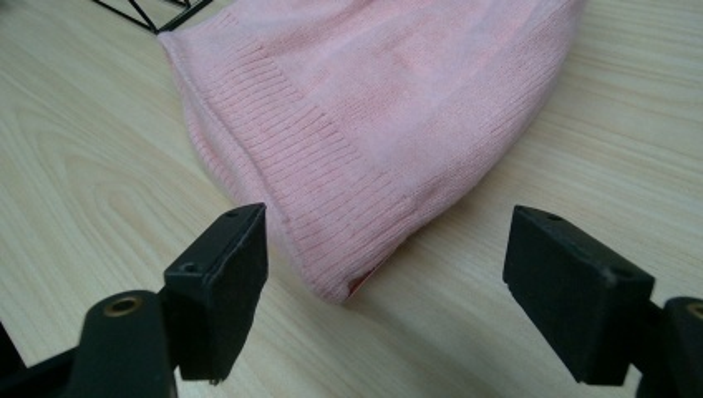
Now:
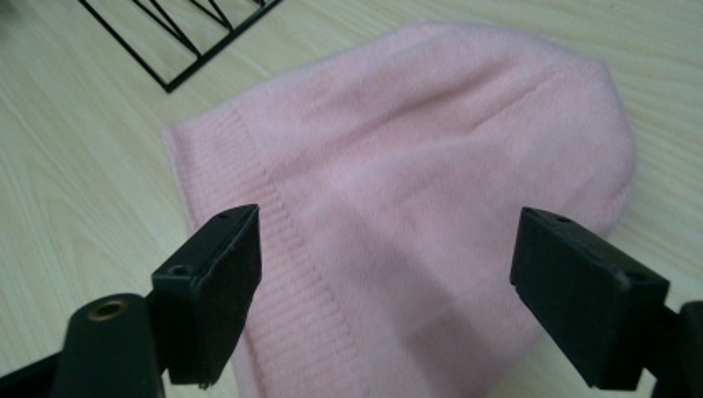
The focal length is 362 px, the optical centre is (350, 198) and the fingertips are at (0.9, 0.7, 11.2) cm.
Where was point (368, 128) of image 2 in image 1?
[354, 9]
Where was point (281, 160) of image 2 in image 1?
[276, 35]
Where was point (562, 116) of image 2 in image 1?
out of view
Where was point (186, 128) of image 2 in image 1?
[184, 34]
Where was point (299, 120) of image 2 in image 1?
[290, 8]
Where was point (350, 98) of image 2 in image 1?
out of view
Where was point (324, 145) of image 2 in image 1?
[315, 24]
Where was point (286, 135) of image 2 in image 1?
[279, 20]
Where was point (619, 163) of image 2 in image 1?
out of view
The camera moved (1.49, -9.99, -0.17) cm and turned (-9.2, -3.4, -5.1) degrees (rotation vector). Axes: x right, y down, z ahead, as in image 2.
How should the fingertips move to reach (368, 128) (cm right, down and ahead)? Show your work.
Match in image 1: (354, 9)
Lens distortion: small
Corrected for the turn = (354, 9) rotated by (9.2, 3.4, 5.1) degrees = (399, -71)
Disparity in y = -71 - 128 = -199 px
Pixels from centre = -71 - 198 = -269 px
Depth = (focal length * move down - pixels from centre * move ahead) / disparity = (362 * (-9.99) - (-269) * (-0.17)) / (-199) = (-3616.38 - 45.73) / (-199) = -3662.11 / (-199) = 18.4 cm
Right of the camera = (x - centre x) * depth / focal length = (368 - 350) * 18.4 / 362 = 0.9 cm
Down from the camera = (y - centre y) * depth / focal length = (128 - 198) * 18.4 / 362 = -3.6 cm
Offset = (right, down, depth) - fingertips = (0.9, -3.6, 18.4) - (0.9, 0.7, 11.2) = (0.0, -4.3, 7.2) cm
Would closing now pinch that exact spot? no
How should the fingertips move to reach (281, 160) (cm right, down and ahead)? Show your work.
Match in image 1: (276, 35)
Lens distortion: small
Corrected for the turn = (276, 35) rotated by (9.2, 3.4, 5.1) degrees = (311, -45)
Disparity in y = -45 - 160 = -205 px
Pixels from centre = -45 - 198 = -243 px
Depth = (focal length * move down - pixels from centre * move ahead) / disparity = (362 * (-9.99) - (-243) * (-0.17)) / (-205) = (-3616.38 - 41.31) / (-205) = -3657.69 / (-205) = 17.8 cm
Right of the camera = (x - centre x) * depth / focal length = (281 - 350) * 17.8 / 362 = -3.4 cm
Down from the camera = (y - centre y) * depth / focal length = (160 - 198) * 17.8 / 362 = -1.9 cm
Offset = (right, down, depth) - fingertips = (-3.4, -1.9, 17.8) - (0.9, 0.7, 11.2) = (-4.3, -2.6, 6.6) cm
Would closing now pinch that exact spot? no
